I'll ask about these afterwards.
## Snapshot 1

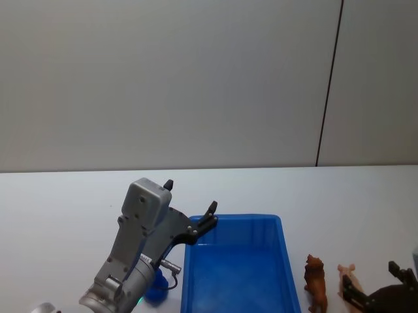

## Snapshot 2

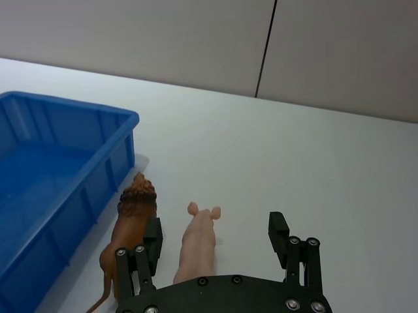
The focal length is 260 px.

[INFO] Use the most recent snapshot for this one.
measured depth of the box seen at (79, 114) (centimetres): 31.7
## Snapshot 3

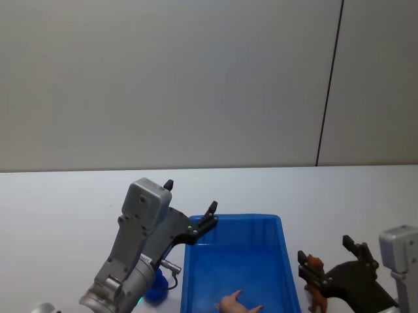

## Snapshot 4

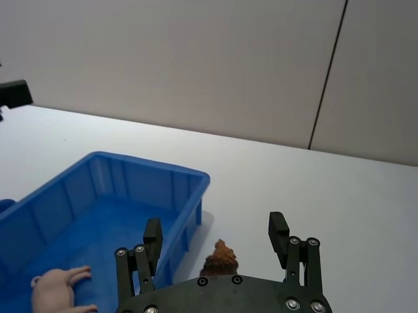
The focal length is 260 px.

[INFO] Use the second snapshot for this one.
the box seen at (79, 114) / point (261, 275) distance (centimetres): 27.8
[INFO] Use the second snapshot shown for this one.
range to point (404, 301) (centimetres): 23.3
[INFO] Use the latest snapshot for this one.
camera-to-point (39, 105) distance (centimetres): 70.0
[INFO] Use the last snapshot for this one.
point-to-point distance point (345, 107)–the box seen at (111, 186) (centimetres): 44.4
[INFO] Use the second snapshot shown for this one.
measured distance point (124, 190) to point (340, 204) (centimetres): 26.1
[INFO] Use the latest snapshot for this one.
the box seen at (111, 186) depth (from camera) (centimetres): 38.2
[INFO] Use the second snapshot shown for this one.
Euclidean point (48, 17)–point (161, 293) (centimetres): 61.9
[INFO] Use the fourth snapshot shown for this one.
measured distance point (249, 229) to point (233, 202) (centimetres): 5.7
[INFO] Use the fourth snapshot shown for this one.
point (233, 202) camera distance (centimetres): 39.5
